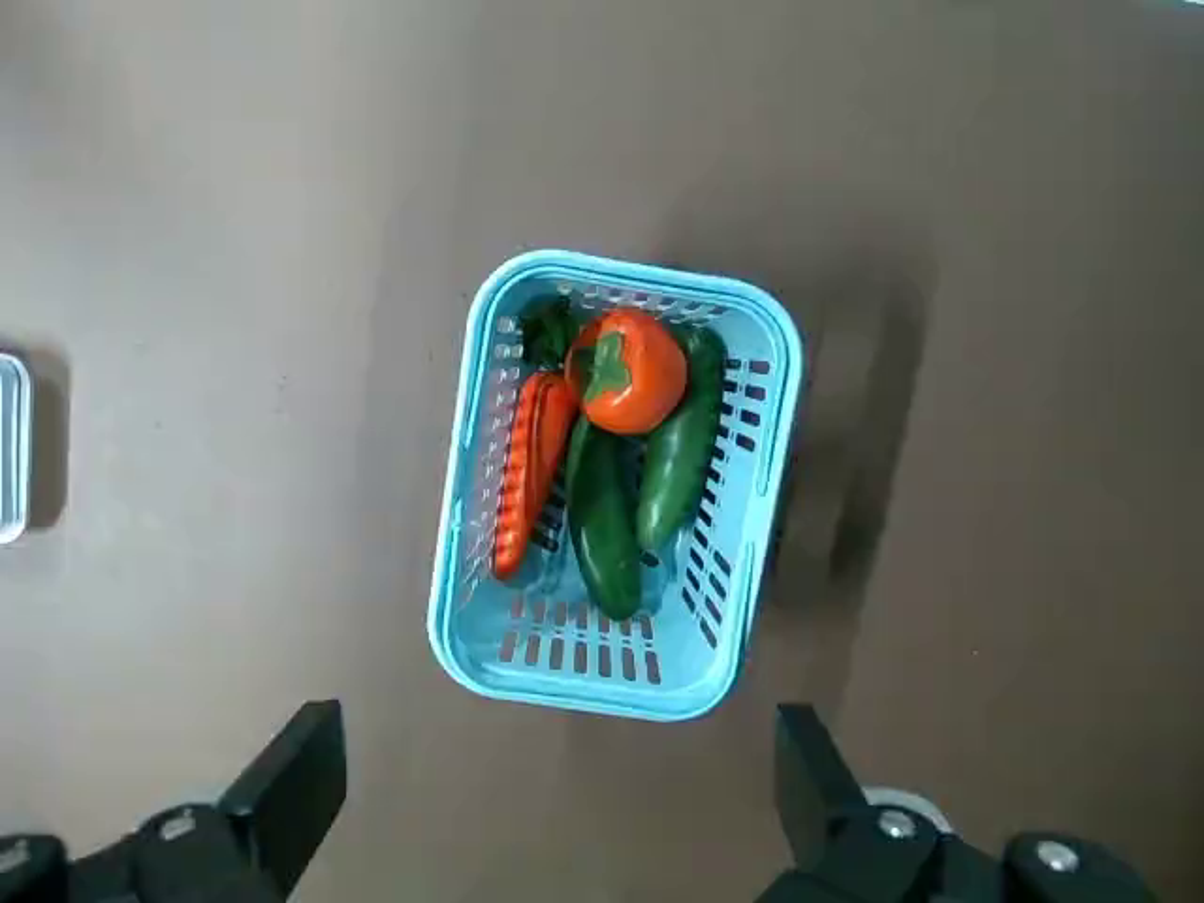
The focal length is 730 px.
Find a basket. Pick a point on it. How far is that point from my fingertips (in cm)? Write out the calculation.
Where the fingertips would meet: at (564, 709), depth ≈ 15.6 cm
Basket: at (523, 638), depth ≈ 51.5 cm
Ahead = object depth - fingertip depth = 51.5 - 15.6 = 35.9 cm
Right of the fingertips ≈ -4.8 cm
Down from the fingertips ≈ 7.6 cm
Distance = √(ahead² + right² + down²) = √(35.9² + (-4.8)² + 7.6²) = 37.0 cm
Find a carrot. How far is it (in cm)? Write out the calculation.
Pixel: (546, 414)
Edge pixels: (504, 577), (555, 375)
Size in pixels = √((555 - 504)² + (577 - 375)²) = 208 px
True size ≈ 16.8 cm
Distance from the camera = focal length × true size / size in pixels = 730 × 16.8 / 208 = 59.0 cm
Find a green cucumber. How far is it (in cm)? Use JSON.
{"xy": [674, 459], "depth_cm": 55.2}
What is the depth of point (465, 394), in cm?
42.7
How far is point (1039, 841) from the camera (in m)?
0.094
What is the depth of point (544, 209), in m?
0.559
